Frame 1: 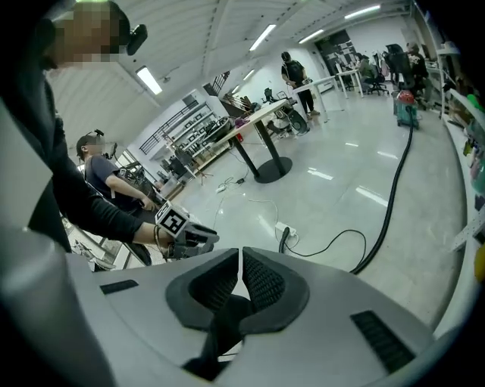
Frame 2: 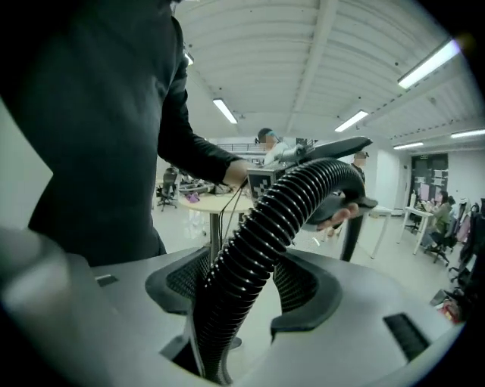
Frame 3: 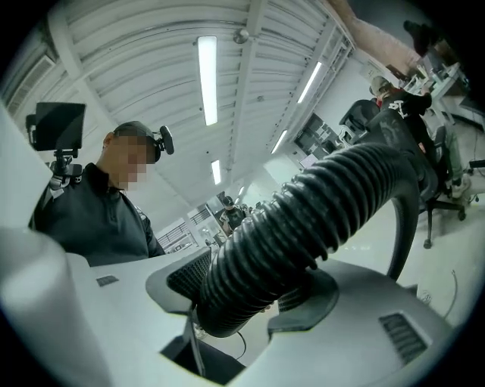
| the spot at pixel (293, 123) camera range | 3.72 m. |
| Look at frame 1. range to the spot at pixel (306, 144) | 1.57 m. |
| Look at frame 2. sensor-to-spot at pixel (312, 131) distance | 3.52 m. |
